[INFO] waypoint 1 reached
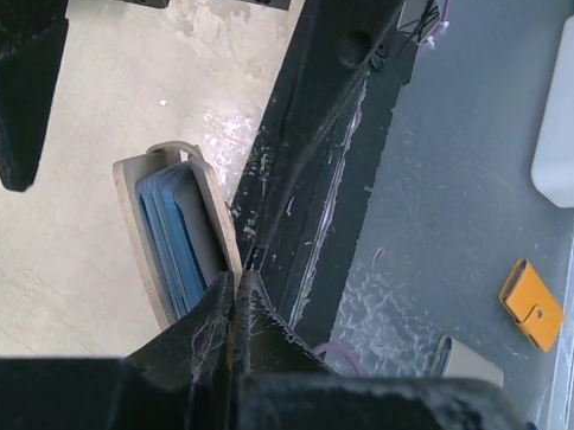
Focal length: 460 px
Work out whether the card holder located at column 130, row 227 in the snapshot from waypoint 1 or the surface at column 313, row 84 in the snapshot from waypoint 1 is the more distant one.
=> the card holder located at column 130, row 227 in the snapshot from waypoint 1
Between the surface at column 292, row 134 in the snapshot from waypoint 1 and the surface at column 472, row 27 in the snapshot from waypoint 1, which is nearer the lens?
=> the surface at column 292, row 134 in the snapshot from waypoint 1
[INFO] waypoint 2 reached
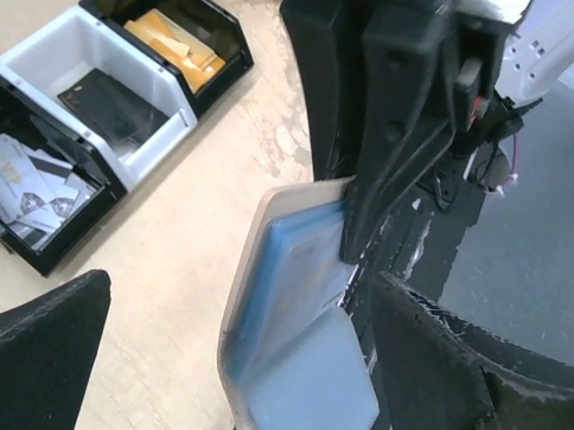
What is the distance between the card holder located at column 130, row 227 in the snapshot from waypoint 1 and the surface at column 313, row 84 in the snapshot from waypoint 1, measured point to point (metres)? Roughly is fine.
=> 0.07 m
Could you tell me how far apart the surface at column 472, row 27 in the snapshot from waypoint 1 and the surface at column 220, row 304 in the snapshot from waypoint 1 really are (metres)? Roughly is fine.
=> 0.67 m
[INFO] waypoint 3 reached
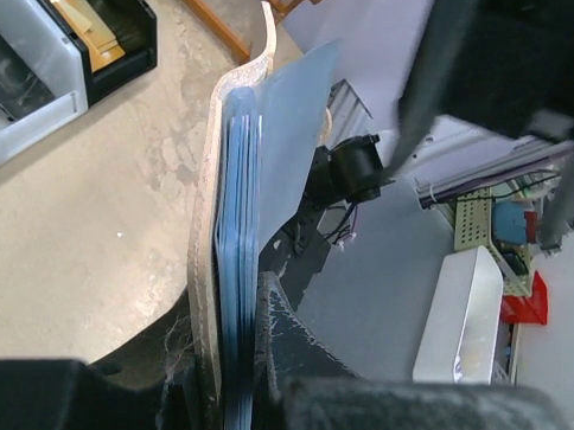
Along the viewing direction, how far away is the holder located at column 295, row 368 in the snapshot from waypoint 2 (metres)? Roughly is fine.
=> 0.21 m
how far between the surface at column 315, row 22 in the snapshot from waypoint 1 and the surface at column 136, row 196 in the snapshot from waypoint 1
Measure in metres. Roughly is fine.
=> 0.08 m
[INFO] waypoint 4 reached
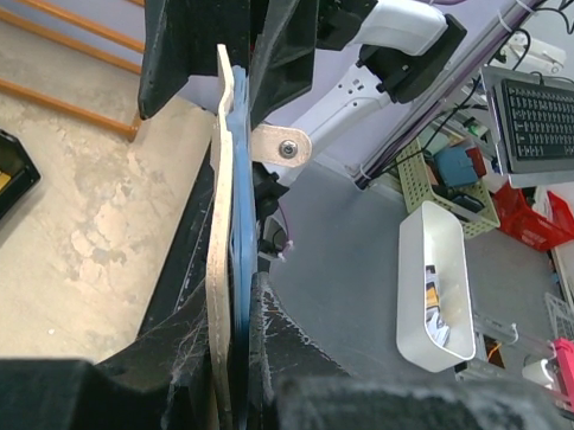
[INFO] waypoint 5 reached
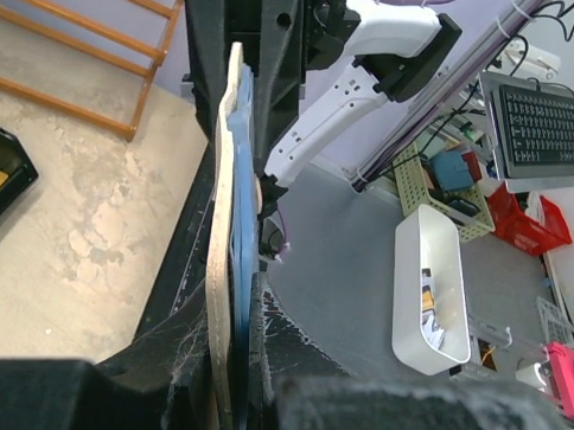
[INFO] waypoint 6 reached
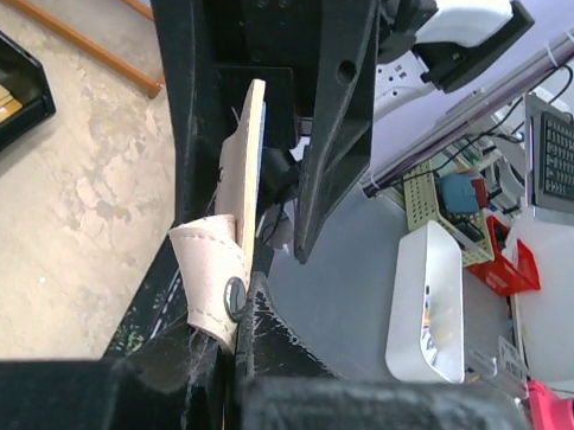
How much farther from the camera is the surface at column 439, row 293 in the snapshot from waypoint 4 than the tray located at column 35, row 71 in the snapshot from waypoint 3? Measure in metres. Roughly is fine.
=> 0.46 m
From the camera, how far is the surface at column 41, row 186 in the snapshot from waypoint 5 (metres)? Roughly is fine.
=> 0.64 m
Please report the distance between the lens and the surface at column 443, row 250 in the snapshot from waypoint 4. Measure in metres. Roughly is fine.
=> 0.96 m
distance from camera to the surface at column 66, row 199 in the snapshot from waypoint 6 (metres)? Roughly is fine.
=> 0.55 m
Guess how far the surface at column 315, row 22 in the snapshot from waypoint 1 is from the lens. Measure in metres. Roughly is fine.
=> 0.11 m
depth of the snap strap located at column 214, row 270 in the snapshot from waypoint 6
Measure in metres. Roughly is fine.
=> 0.11 m
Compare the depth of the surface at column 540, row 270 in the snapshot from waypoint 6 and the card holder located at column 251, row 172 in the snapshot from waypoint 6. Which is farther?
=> the surface at column 540, row 270 in the snapshot from waypoint 6
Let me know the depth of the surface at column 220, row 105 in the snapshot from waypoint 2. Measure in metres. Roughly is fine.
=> 0.60 m
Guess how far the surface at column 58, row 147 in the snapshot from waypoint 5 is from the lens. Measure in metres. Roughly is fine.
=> 0.69 m
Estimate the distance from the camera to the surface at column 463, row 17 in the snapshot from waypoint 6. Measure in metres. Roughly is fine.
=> 0.43 m
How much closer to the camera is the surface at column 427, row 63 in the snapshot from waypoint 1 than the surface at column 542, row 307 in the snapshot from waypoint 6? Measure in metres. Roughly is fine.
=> 2.49 m
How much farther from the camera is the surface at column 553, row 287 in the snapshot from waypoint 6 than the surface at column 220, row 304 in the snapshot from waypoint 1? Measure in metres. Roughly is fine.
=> 3.00 m
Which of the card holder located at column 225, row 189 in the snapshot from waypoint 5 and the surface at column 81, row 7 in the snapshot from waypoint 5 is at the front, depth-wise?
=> the card holder located at column 225, row 189 in the snapshot from waypoint 5
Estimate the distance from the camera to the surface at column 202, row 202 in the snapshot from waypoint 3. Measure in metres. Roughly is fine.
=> 0.09 m
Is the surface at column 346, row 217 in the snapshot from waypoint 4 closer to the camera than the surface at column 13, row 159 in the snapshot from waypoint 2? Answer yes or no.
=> no
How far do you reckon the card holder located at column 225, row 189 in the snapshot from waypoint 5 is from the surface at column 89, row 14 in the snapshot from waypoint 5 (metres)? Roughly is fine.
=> 0.79 m
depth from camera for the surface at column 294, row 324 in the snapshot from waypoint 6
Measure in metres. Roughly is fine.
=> 0.69 m
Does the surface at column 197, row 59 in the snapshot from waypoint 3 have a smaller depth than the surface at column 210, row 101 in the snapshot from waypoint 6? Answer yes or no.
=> no
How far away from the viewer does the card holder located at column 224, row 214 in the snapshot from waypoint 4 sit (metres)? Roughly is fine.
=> 0.11 m
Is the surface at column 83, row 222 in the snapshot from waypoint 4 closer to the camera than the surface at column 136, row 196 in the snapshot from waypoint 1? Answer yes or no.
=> no
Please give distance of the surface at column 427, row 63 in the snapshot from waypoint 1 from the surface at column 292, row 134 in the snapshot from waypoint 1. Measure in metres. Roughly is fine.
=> 0.53 m
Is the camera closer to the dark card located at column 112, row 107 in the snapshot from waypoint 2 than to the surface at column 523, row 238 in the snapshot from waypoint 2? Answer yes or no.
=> yes
